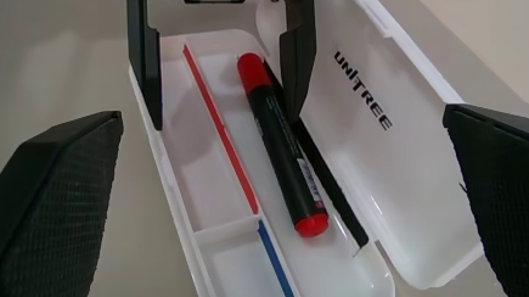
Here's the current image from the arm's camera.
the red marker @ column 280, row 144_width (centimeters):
1.8
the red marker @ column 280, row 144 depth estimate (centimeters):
26.8
